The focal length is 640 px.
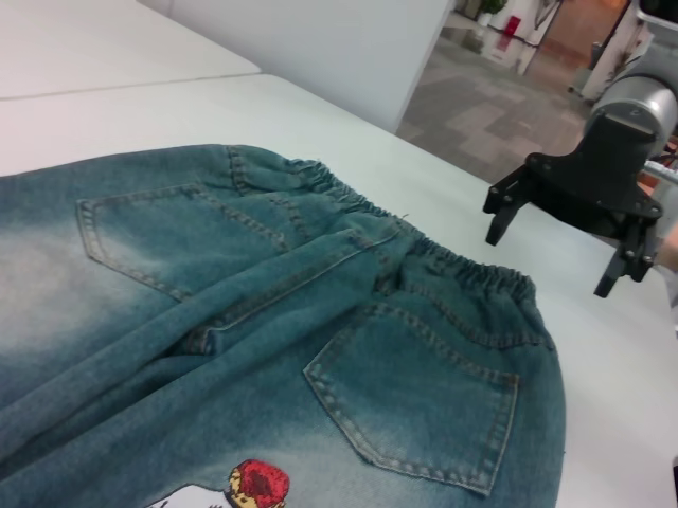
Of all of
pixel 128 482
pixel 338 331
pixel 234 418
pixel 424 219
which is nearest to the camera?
pixel 128 482

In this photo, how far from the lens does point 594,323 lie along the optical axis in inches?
22.68

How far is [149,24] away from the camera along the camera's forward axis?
2.945 ft

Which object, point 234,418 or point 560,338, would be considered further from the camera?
point 560,338

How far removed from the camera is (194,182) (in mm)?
504

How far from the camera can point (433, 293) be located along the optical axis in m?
0.482

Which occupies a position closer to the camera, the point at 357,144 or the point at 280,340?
the point at 280,340

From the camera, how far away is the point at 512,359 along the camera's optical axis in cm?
42.7

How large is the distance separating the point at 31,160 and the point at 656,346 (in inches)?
21.14

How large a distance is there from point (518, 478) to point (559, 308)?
271 mm

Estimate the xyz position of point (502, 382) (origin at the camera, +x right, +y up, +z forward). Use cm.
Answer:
(10.7, -7.8, 40.4)

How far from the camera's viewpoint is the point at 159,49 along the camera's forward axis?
810 mm

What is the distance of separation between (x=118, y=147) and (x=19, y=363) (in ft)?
0.908

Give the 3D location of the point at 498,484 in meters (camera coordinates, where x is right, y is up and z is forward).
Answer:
(0.085, -0.116, 0.331)

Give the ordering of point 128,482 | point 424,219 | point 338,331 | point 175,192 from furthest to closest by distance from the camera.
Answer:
1. point 424,219
2. point 175,192
3. point 338,331
4. point 128,482

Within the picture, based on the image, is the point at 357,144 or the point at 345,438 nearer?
the point at 345,438

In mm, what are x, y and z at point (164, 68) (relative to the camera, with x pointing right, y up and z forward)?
(-194, 221, 755)

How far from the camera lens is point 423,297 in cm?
47.2

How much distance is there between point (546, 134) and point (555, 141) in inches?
4.36

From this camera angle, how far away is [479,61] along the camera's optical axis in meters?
5.482

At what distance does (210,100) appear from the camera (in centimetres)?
71.5

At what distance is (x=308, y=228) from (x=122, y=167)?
5.73 inches

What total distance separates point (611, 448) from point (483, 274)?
0.154 m
